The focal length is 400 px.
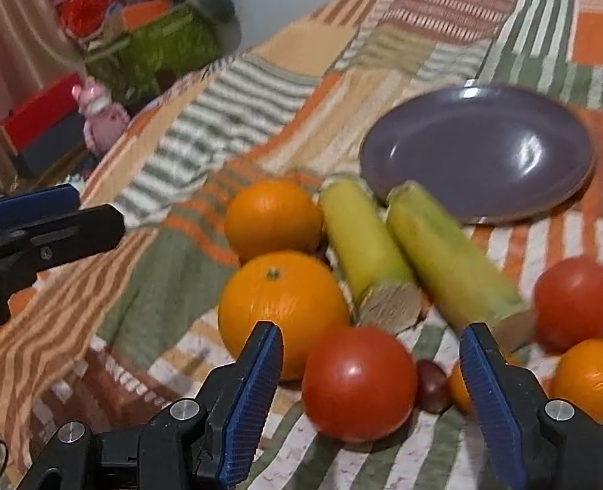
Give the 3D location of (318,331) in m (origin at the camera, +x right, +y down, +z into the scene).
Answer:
(0.007, 0.039, 0.177)

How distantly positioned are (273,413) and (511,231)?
0.577 feet

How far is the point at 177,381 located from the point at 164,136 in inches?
12.28

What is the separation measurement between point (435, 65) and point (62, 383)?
496 millimetres

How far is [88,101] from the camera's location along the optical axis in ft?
2.851

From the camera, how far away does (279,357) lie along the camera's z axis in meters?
0.111

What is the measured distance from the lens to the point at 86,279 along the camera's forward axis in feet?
1.058

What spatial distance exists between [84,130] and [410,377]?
1045 millimetres

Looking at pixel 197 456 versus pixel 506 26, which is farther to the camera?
pixel 506 26

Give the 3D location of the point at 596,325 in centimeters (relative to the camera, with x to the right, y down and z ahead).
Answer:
(13.1, 3.8, 14.3)

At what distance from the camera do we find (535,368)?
6.28 inches

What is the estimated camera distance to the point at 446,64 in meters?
0.419

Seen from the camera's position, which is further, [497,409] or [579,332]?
[579,332]

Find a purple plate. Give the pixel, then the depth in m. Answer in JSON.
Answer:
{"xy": [478, 153], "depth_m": 0.293}

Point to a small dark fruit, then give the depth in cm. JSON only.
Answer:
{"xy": [433, 386], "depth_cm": 15.8}

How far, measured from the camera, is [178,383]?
0.653 feet

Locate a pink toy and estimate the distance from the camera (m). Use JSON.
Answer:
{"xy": [98, 117], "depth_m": 0.894}

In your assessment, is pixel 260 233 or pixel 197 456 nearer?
pixel 197 456

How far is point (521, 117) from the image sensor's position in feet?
0.989

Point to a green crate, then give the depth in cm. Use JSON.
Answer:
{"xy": [153, 55], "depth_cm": 132.8}

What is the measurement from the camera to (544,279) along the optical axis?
166 millimetres
